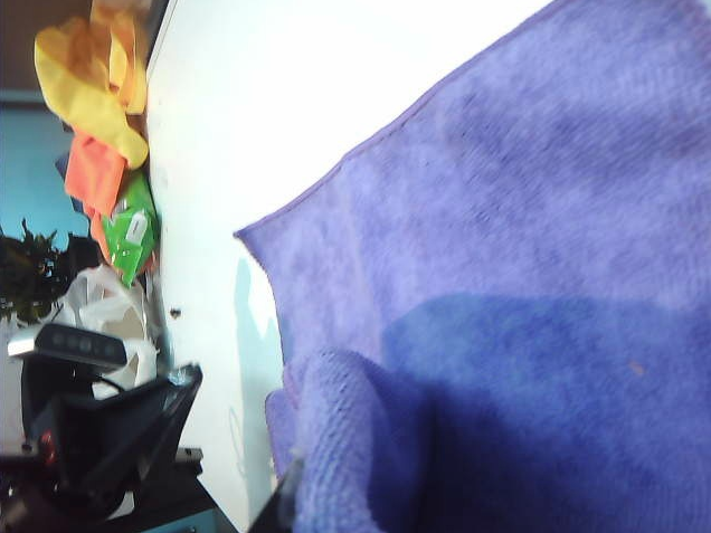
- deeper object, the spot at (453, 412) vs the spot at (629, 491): the spot at (453, 412)
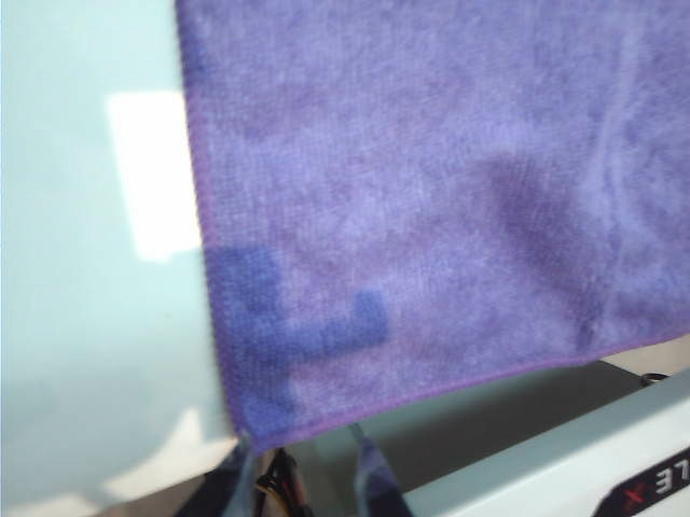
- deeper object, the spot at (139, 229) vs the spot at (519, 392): the spot at (519, 392)
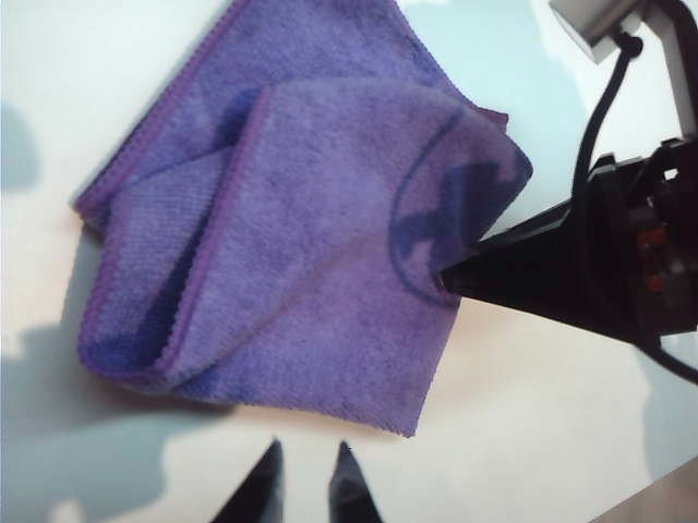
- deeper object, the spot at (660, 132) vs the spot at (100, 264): the spot at (660, 132)
